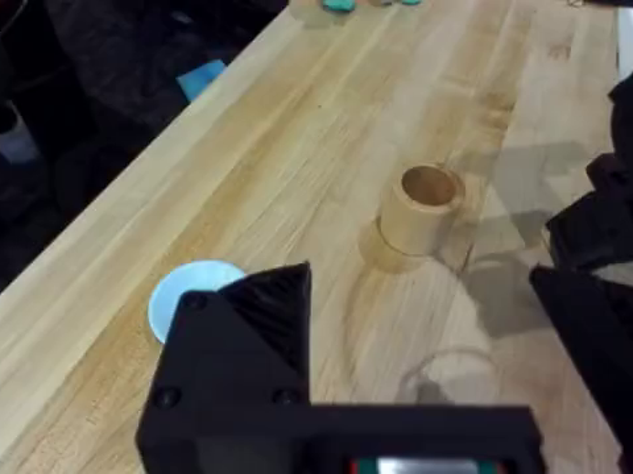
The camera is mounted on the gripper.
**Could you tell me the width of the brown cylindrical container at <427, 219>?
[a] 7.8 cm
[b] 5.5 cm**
[b]

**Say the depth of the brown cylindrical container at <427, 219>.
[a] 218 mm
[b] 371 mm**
[b]

